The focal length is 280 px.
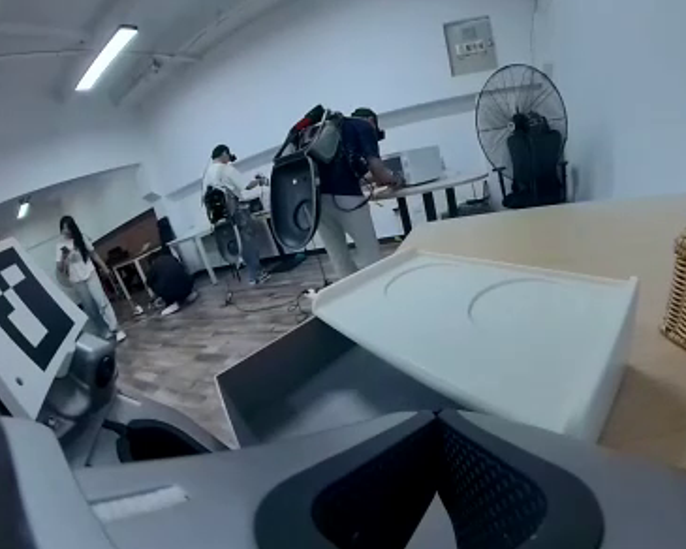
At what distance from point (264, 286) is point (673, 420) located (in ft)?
11.336

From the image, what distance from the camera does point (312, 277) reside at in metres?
3.082

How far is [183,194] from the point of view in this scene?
442.3 centimetres

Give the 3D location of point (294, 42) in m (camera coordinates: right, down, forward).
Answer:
(-0.726, -2.573, 2.814)

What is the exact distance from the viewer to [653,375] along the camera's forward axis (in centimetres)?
12.5

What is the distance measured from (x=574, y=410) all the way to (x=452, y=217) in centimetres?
231.4

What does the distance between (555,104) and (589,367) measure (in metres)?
2.649

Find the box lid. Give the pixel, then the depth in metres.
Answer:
[497, 331], 0.155 metres

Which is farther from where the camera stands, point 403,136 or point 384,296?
point 403,136

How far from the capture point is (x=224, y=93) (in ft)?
11.276

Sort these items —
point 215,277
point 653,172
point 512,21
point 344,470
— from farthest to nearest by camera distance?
point 215,277 > point 512,21 > point 653,172 > point 344,470

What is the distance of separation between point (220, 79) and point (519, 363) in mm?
4502

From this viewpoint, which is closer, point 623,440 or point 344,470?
point 344,470

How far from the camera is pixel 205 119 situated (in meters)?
3.706

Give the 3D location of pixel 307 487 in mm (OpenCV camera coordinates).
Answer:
(-11, 49, 59)

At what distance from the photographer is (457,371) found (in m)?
0.141

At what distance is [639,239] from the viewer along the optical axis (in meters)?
0.292

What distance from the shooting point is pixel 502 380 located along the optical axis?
12.0 centimetres
